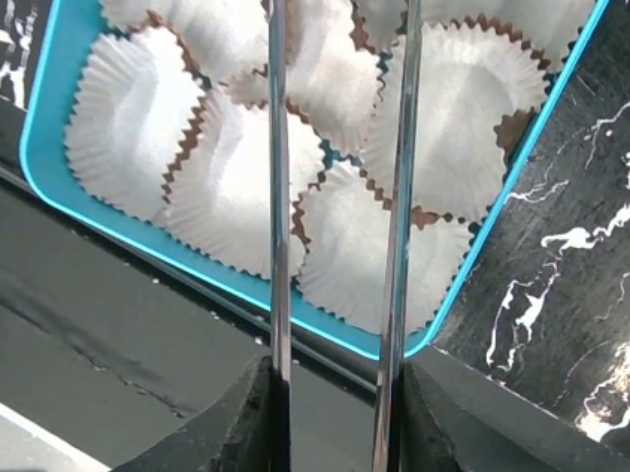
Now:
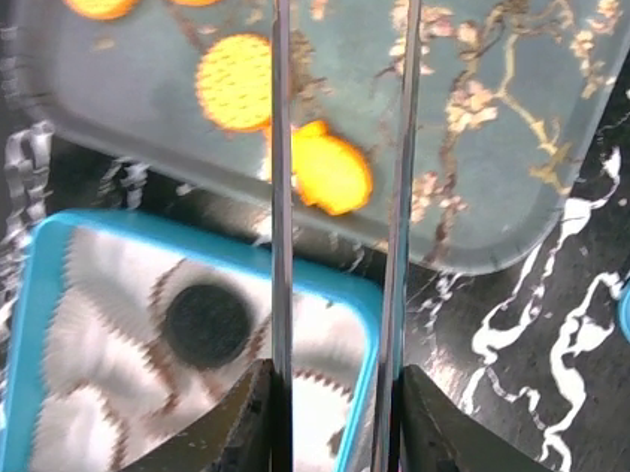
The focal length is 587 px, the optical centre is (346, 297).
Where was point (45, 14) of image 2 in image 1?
out of view
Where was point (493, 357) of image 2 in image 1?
out of view
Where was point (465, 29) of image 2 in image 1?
out of view
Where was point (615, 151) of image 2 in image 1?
out of view
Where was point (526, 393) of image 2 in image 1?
out of view
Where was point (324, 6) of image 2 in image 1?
out of view
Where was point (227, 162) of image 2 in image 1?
out of view
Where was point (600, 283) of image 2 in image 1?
out of view
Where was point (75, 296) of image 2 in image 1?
out of view
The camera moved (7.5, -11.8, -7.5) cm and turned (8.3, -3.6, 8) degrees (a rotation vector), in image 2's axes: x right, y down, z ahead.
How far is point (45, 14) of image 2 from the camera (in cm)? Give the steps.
Match in image 1: out of view, so can't triangulate
Estimated depth ≈ 32.4 cm
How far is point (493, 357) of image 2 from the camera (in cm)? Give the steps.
Match in image 1: out of view, so can't triangulate
Estimated depth ≈ 31.0 cm
